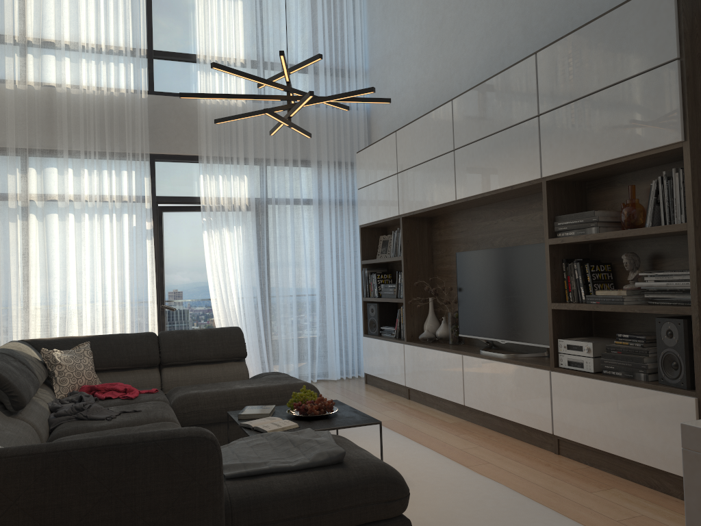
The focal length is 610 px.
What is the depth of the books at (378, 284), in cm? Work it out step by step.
Endpoints: (381, 272), (381, 297)
Actual size ≈ 25.9 cm
Apparent size = 297 − 272 = 25 px
Depth = focal length × actual size / apparent size = 610 × 25.9 / 25 = 632.0 cm
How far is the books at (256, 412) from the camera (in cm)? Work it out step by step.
Endpoints: (238, 413), (273, 412)
Actual size ≈ 20.3 cm
Apparent size = √((273 − 238)² + (413 − 412)²) = 35 px
Depth = focal length × actual size / apparent size = 610 × 20.3 / 35 = 353.8 cm
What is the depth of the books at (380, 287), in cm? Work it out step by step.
Endpoints: (383, 272), (383, 297)
Actual size ≈ 25.9 cm
Apparent size = 297 − 272 = 25 px
Depth = focal length × actual size / apparent size = 610 × 25.9 / 25 = 632.0 cm
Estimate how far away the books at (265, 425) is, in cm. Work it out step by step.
Endpoints: (241, 426), (294, 422)
Actual size ≈ 28.1 cm
Apparent size = √((294 − 241)² + (426 − 422)²) = 53 px
Depth = focal length × actual size / apparent size = 610 × 28.1 / 53 = 323.4 cm
